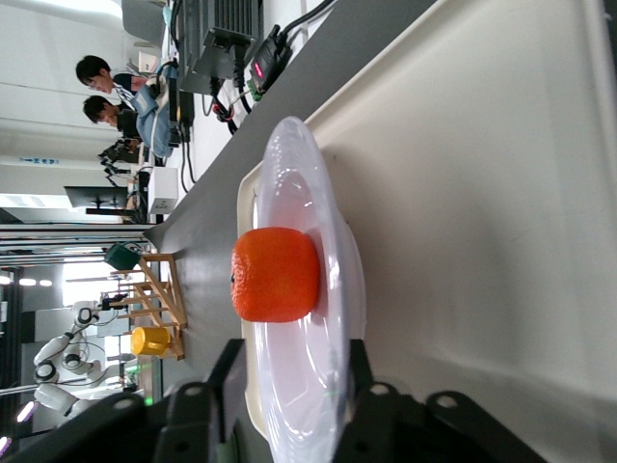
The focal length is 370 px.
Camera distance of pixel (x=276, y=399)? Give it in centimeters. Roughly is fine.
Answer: About 26 centimeters.
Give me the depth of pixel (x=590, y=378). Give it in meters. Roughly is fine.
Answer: I'd estimate 0.12 meters.
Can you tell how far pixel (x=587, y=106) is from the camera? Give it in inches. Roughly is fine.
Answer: Pixel (x=587, y=106) sits about 5 inches away.
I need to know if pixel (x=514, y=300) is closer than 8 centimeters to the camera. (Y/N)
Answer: N.
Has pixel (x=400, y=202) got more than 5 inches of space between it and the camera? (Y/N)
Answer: Y.
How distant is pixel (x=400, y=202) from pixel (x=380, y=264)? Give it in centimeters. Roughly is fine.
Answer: I'd say 4 centimeters.
